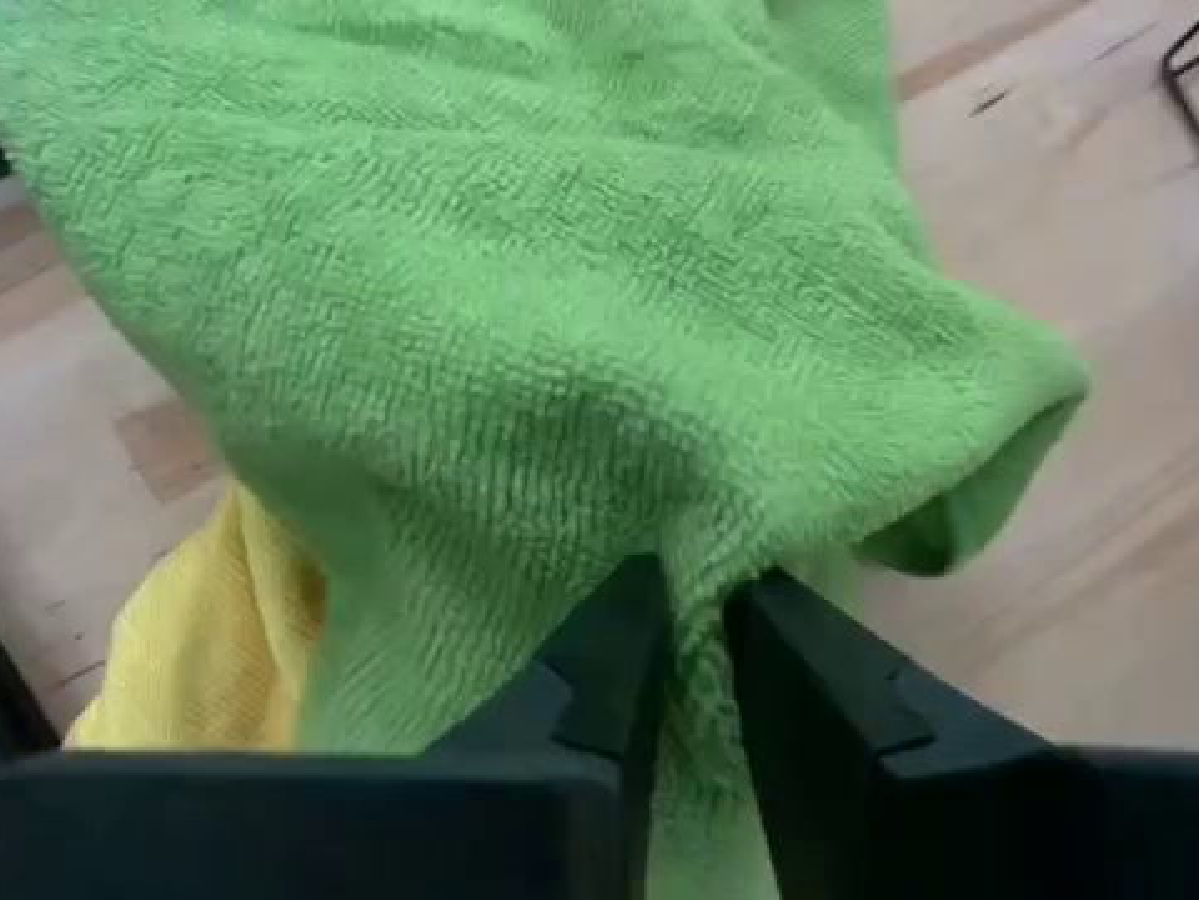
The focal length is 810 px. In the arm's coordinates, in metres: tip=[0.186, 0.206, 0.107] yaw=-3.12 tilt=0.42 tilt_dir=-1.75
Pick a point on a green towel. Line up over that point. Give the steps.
Green towel: pixel (688, 536)
Where the gripper would land: (704, 598)
Offset right in the image ≈ -0.003 m
Offset up in the image ≈ 0.009 m
Image right, in the arm's axes = (cos(yaw), sin(yaw)) = (cos(-3.12), sin(-3.12)) = (-1.000, -0.022)
Image up, in the arm's axes = (-sin(yaw), cos(yaw)) = (0.022, -1.000)
Move = offset right × image right + offset up × image up = -0.003 × (-1.000, -0.022) + 0.009 × (0.022, -1.000) = (0.003, -0.009) m
Target = tip + move = (0.186, 0.206) + (0.003, -0.009) = (0.189, 0.197) m
Length of the move = √(0.003² + (-0.009)²) = 0.009 m
Already lined up (within 0.02 m)? 0.009 < 0.02, so yes
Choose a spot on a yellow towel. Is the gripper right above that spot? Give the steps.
Yellow towel: pixel (203, 661)
Where the gripper would land: (704, 598)
Offset right in the image ≈ -0.100 m
Offset up in the image ≈ -0.022 m
Image right, in the arm's axes = (cos(yaw), sin(yaw)) = (cos(-3.12), sin(-3.12)) = (-1.000, -0.022)
Image up, in the arm's axes = (-sin(yaw), cos(yaw)) = (0.022, -1.000)
Move = offset right × image right + offset up × image up = -0.100 × (-1.000, -0.022) + (-0.022) × (0.022, -1.000) = (0.100, 0.024) m
Target = tip + move = (0.186, 0.206) + (0.100, 0.024) = (0.286, 0.230) m
Length of the move = √(0.100² + 0.024²) = 0.103 m
Lined up (within 0.02 m)? 0.103 ≥ 0.02, so no
